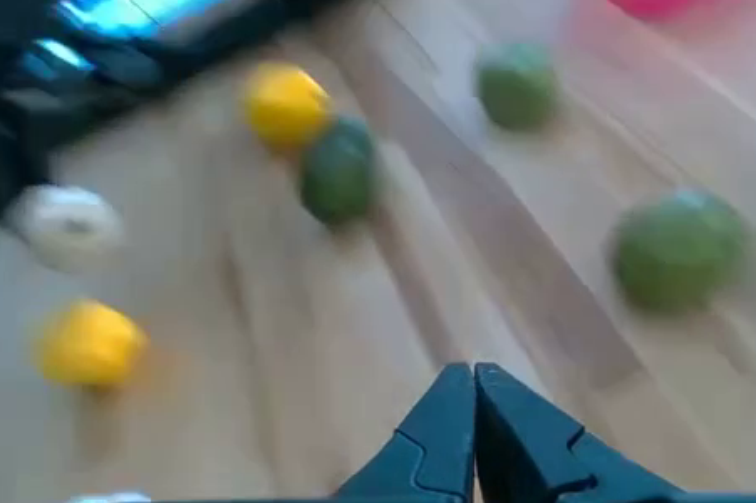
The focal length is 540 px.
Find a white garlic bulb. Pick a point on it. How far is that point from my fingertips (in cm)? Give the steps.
Where the fingertips would meet: pixel (482, 386), depth ≈ 10.9 cm
White garlic bulb: pixel (71, 227), depth ≈ 29.0 cm
Ahead = object depth - fingertip depth = 29.0 - 10.9 = 18.1 cm
Right of the fingertips ≈ -20.3 cm
Down from the fingertips ≈ -5.4 cm
Total distance = √(ahead² + right² + down²) = √(18.1² + (-20.3)² + (-5.4)²) = 27.7 cm
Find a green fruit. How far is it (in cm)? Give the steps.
Location: (681, 235)
Opposite edges: (617, 279), (744, 225)
Span in pixels = √((744 - 617)² + (279 - 225)²) = 138 px
True span ≈ 5.9 cm
Depth = focal length · true span / span in pixels = 540 · 5.9 / 138 = 23.1 cm
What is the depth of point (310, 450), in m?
0.271
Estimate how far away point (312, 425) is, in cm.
27.9
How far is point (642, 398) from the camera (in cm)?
23.8
